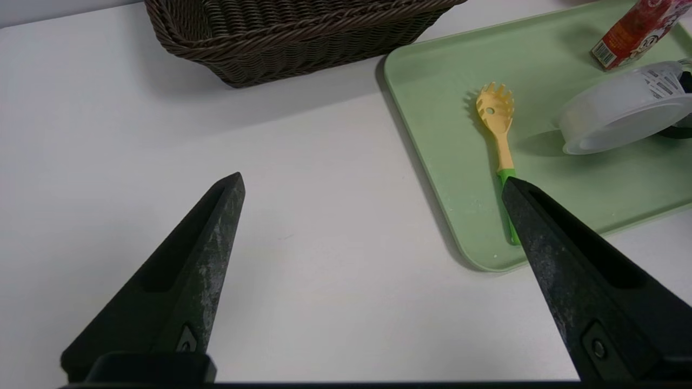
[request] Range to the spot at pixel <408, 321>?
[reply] 31.1 centimeters
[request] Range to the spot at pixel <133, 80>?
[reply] 38.8 centimeters
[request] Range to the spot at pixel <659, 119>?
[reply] 31.1 centimeters
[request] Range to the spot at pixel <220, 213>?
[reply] 10.2 centimeters
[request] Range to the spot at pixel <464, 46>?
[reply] 41.7 centimeters
